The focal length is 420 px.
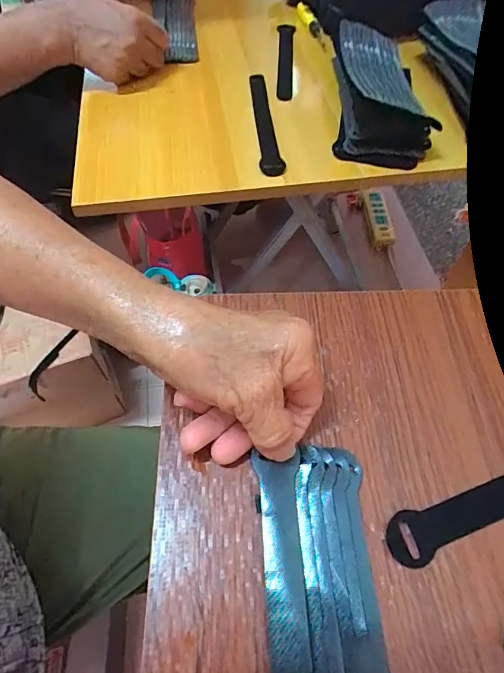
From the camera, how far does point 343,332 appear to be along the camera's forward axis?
30.1cm

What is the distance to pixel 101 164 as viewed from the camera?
0.607 metres

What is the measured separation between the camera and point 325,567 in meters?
0.214

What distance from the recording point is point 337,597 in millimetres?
208

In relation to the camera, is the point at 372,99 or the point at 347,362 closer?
the point at 347,362

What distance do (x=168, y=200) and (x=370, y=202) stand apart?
0.864 metres

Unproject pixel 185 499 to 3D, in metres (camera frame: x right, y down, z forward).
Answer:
(-0.038, 0.093, 0.240)

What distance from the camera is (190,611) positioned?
0.213 meters

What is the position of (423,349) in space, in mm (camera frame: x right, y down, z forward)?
(121, 9, 295)

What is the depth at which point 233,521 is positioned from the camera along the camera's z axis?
235 millimetres

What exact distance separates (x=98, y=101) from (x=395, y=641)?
612 mm

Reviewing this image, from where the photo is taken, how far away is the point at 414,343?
297mm

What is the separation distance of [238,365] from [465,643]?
6.83 inches

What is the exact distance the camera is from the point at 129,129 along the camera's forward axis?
560mm

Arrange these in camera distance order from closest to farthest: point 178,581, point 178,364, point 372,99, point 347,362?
point 178,364 < point 178,581 < point 347,362 < point 372,99

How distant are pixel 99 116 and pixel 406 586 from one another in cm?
59.4

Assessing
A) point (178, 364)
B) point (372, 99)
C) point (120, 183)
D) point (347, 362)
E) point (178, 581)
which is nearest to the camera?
point (178, 364)

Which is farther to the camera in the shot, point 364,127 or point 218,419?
point 364,127

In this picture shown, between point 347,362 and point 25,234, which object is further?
point 347,362

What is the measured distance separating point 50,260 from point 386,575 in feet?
0.781

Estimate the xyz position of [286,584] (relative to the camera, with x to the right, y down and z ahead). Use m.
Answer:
(0.018, 0.125, 0.212)

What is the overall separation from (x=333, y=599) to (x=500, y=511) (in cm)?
10.7

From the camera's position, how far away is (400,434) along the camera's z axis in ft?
0.857
